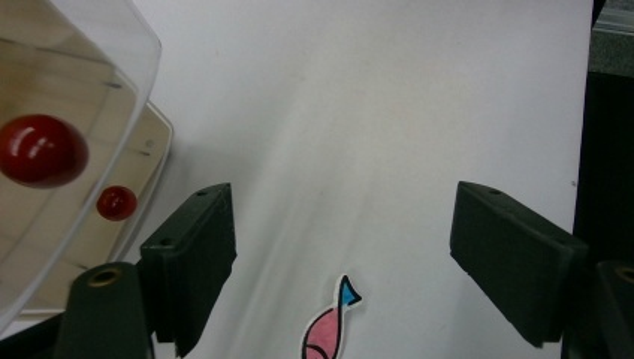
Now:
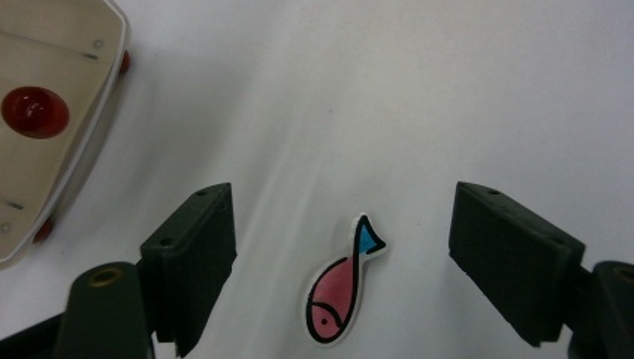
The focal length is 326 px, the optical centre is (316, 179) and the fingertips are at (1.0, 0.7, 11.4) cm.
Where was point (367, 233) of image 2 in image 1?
[348, 289]
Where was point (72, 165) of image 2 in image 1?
[128, 234]
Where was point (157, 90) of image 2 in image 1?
[189, 176]
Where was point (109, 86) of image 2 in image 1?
[158, 176]
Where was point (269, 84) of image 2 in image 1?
[275, 172]
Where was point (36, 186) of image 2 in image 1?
[99, 252]
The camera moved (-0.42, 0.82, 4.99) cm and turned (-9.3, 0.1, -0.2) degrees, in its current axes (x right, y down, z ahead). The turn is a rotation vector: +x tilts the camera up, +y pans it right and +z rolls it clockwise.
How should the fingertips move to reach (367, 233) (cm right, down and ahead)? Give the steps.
Match in image 1: (348, 289)
Lens distortion: small
Without the rotation = (348, 289) rotated by (9.3, -0.1, 0.2) degrees = (346, 233)
Disparity in x = 346 - 367 = -21 px
Pixels from centre = 346 - 316 = 30 px
Depth = (focal length * move right - pixels from centre * move ahead) / disparity = (326 * (-0.42) - 30 * 4.99) / (-21) = (-136.92 - 149.7) / (-21) = -286.62 / (-21) = 13.6 cm
Right of the camera = (x - centre x) * depth / focal length = (367 - 316) * 13.6 / 326 = 2.1 cm
Down from the camera = (y - centre y) * depth / focal length = (233 - 179) * 13.6 / 326 = 2.3 cm
Offset = (right, down, depth) - fingertips = (2.1, 2.3, 13.6) - (1.0, 0.7, 11.4) = (1.1, 1.6, 2.2) cm
Between the fingers? no
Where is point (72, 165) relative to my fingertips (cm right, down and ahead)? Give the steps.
Match in image 1: (128, 234)
Lens distortion: small
Without the rotation = (128, 234) rotated by (9.3, -0.1, 0.2) degrees = (130, 180)
Disparity in x = 130 - 72 = 58 px
Pixels from centre = 130 - 316 = -186 px
Depth = (focal length * move right - pixels from centre * move ahead) / disparity = (326 * (-0.42) - (-186) * 4.99) / 58 = (-136.92 - (-928.14)) / 58 = 791.22 / 58 = 13.6 cm
Right of the camera = (x - centre x) * depth / focal length = (72 - 316) * 13.6 / 326 = -10.2 cm
Down from the camera = (y - centre y) * depth / focal length = (165 - 179) * 13.6 / 326 = -0.6 cm
Offset = (right, down, depth) - fingertips = (-10.2, -0.6, 13.6) - (1.0, 0.7, 11.4) = (-11.2, -1.3, 2.2) cm
Between the fingers? no
